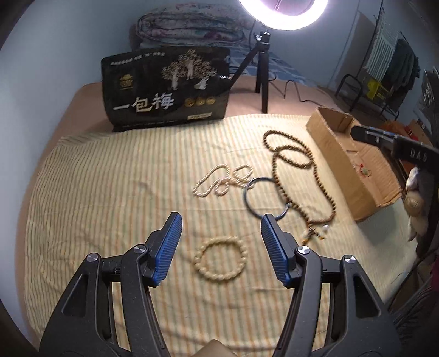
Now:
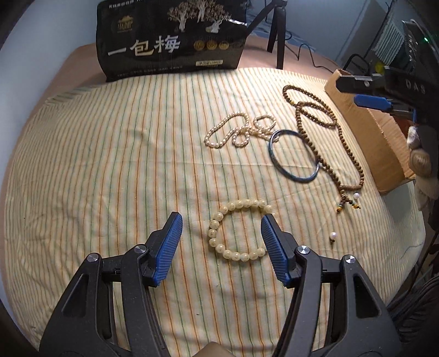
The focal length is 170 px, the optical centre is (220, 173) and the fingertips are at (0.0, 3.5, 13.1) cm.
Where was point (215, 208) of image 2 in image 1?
[199, 242]
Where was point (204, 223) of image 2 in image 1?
[191, 252]
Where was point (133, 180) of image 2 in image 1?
[140, 221]
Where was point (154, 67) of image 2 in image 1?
[153, 121]
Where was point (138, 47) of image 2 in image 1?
[138, 104]
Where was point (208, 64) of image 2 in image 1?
[199, 117]
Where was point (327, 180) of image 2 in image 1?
[296, 216]
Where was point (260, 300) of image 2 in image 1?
[233, 309]
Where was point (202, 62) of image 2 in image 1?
[193, 116]
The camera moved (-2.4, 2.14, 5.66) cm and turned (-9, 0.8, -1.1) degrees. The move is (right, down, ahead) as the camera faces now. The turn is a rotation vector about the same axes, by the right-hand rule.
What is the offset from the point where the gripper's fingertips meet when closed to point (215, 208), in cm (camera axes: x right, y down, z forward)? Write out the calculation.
Same point in image 1: (199, 242)
Lens distortion: small
Corrected for the turn = (199, 242) rotated by (9, -0.8, 1.1) degrees = (197, 212)
Disparity in x = 197 − 215 = -18 px
Pixels from centre = 197 − 220 = -23 px
Depth = (focal length × move right − pixels from centre × move ahead) ÷ disparity = (170 × (-2.4) − (-23) × 5.66) ÷ (-18) = (-408 − (-130.18)) ÷ (-18) = -277.82 ÷ (-18) = 15.4 cm
Right of the camera = (x − centre x) × depth ÷ focal length = (215 − 220) × 15.4 ÷ 170 = -0.5 cm
Down from the camera = (y − centre y) × depth ÷ focal length = (208 − 173) × 15.4 ÷ 170 = 3.2 cm
From the fingertips = (right, down, depth) − fingertips = (-0.5, 3.2, 15.4) − (0.0, 3.5, 13.1) = (-0.5, -0.3, 2.3) cm
If I closed now, would that point be between the fingertips? no
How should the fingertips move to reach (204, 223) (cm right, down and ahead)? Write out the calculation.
Same point in image 1: (191, 252)
Lens distortion: too large to triangulate
Depth ≈ 13.8 cm
Right of the camera = (x − centre x) × depth ÷ focal length = (204 − 220) × 13.8 ÷ 170 = -1.3 cm
Down from the camera = (y − centre y) × depth ÷ focal length = (223 − 173) × 13.8 ÷ 170 = 4.1 cm
From the fingertips = (right, down, depth) − fingertips = (-1.3, 4.1, 13.8) − (0.0, 3.5, 13.1) = (-1.3, 0.6, 0.7) cm
If I closed now, would that point be between the fingertips? maybe
